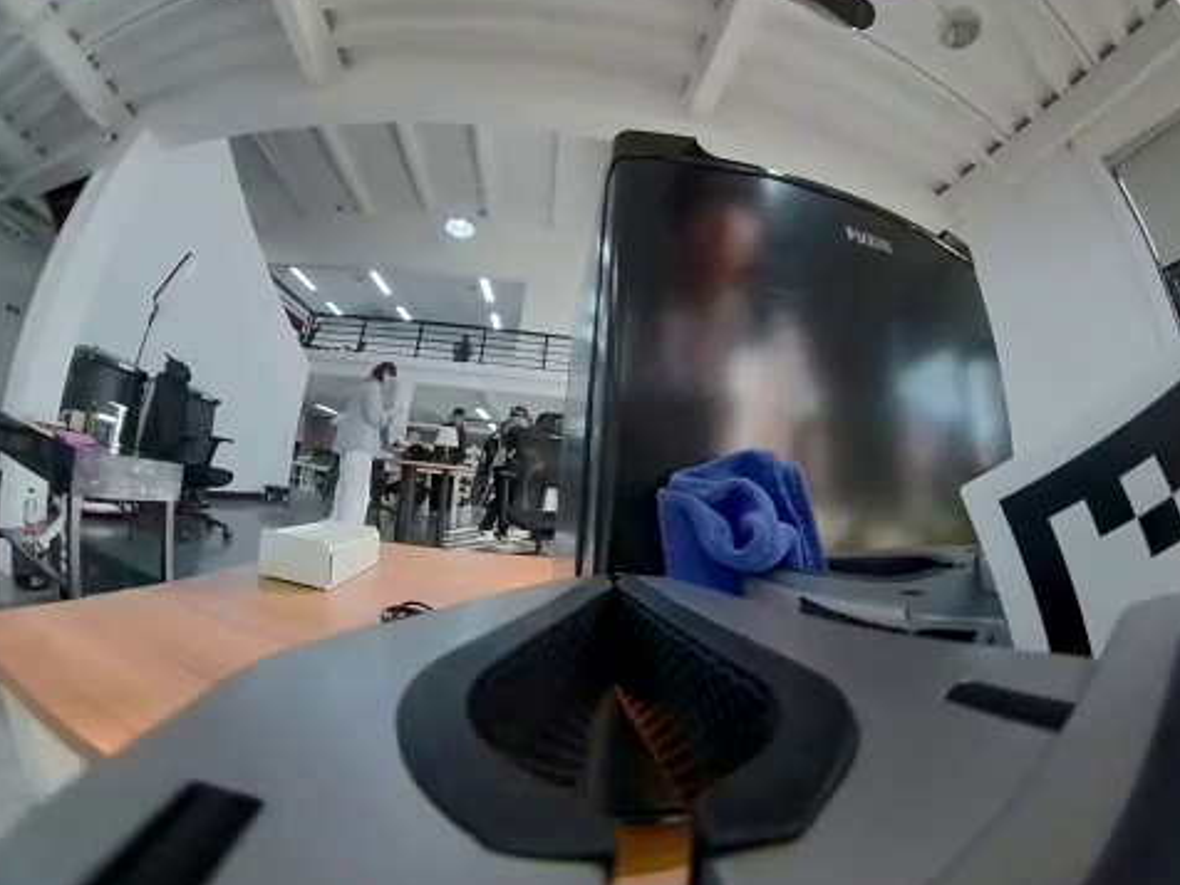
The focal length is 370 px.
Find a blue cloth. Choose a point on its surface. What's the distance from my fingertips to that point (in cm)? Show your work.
Where the fingertips would meet: at (639, 566), depth ≈ 11.0 cm
Blue cloth: at (732, 514), depth ≈ 15.7 cm
Forward = object depth − fingertip depth = 15.7 − 11.0 = 4.7 cm
Right of the fingertips ≈ 4.5 cm
Down from the fingertips ≈ 0.0 cm
Distance = √(forward² + right² + down²) = √(4.7² + 4.5² + 0.0²) = 6.5 cm
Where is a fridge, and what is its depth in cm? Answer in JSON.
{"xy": [754, 306], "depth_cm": 23.0}
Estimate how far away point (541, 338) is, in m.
5.97
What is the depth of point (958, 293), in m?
0.28
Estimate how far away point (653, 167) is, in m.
0.25
